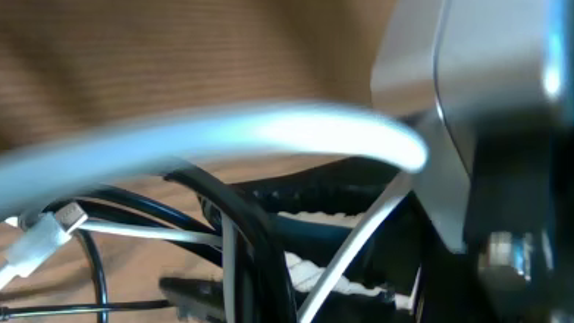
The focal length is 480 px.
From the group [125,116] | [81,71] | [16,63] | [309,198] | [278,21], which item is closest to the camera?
[309,198]

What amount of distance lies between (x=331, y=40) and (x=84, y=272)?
27.4 centimetres

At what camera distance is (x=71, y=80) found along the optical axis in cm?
22.7

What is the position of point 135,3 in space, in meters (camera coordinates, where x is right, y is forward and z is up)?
(-0.079, 0.254, 0.082)

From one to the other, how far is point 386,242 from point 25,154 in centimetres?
16.4

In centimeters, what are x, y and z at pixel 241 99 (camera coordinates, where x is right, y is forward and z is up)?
(-3.1, 32.6, 4.1)

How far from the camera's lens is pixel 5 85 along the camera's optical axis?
7.98 inches

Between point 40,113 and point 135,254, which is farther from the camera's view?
point 135,254

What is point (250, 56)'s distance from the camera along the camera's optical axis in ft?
1.08

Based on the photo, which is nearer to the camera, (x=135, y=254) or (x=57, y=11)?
(x=57, y=11)

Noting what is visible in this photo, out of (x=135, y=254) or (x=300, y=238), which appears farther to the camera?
(x=135, y=254)

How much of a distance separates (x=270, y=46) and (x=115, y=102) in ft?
0.45

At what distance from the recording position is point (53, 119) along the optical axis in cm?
22.0

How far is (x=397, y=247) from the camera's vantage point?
5.65 inches

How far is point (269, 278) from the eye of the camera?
8.5 cm

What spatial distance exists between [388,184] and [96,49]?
0.17 m

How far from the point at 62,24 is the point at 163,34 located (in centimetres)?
6.0

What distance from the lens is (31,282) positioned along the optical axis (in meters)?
0.21

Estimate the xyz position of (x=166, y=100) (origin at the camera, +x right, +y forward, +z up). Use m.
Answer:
(-0.069, 0.274, 0.034)

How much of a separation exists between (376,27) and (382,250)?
370mm

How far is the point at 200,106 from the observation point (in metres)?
0.30

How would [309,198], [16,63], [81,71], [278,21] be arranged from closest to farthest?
[309,198] < [16,63] < [81,71] < [278,21]

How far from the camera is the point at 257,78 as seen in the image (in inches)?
13.29
